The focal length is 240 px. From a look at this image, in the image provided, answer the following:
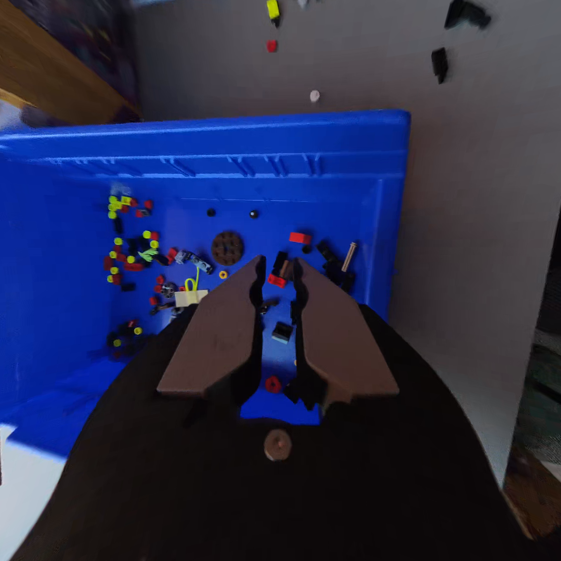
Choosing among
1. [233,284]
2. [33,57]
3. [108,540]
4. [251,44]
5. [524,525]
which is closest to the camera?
[108,540]

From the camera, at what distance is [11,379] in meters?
0.193

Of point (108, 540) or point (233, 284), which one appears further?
point (233, 284)

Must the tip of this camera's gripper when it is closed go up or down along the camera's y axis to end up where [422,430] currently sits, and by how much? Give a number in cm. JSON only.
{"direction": "down", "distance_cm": 5.1}

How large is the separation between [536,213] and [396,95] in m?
0.138

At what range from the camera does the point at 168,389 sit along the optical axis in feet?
0.211

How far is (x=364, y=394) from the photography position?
6.3 centimetres

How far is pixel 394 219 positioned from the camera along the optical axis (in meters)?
0.151

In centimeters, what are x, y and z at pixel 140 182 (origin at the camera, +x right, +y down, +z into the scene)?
(-11.9, -8.3, 20.0)

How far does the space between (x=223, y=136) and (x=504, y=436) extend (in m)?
0.301

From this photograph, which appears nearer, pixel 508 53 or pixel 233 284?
pixel 233 284

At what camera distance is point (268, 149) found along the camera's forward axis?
0.432 ft

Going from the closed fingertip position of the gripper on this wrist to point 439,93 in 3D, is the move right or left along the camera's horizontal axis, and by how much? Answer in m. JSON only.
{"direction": "right", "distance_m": 0.123}

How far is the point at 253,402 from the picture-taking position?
0.217 meters

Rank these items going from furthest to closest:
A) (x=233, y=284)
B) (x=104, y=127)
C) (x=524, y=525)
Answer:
(x=524, y=525)
(x=104, y=127)
(x=233, y=284)

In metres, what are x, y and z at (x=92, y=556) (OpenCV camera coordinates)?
(-0.029, 0.043, 0.037)

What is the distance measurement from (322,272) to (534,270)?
0.158m

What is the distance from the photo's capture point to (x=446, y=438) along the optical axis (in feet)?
0.178

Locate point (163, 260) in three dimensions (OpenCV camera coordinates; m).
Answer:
(-0.118, -0.020, 0.237)

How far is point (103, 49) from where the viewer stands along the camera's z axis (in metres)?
0.199

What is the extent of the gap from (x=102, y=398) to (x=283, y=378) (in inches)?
7.21

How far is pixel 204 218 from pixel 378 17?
0.711ft

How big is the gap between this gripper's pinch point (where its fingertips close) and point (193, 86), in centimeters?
20.3

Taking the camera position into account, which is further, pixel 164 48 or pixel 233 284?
pixel 164 48

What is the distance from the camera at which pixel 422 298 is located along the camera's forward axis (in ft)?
0.645

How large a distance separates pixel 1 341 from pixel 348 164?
289 millimetres

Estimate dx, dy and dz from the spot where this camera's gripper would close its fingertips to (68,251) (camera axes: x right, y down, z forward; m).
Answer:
(-0.199, -0.012, 0.069)
